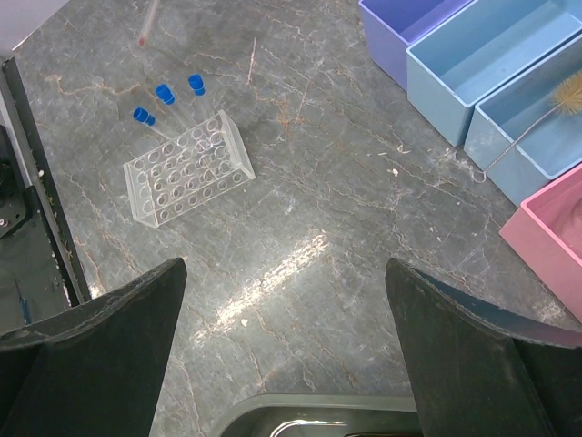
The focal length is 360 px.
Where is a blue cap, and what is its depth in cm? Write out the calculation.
Pixel: (162, 91)
Endpoints: (158, 86), (173, 101)
Apparent span = √((173 − 158)² + (101 − 86)²) = 21 px
True span ≈ 1.9 cm
Distance = focal length × true span ÷ apparent span = 360 × 1.9 ÷ 21 = 32.6 cm
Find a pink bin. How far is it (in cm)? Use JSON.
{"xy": [544, 229], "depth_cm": 22.3}
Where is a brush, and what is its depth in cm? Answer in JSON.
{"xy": [566, 96], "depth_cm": 26.3}
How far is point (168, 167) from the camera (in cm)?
38.6
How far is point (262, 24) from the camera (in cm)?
44.7
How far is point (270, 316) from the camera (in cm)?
33.4
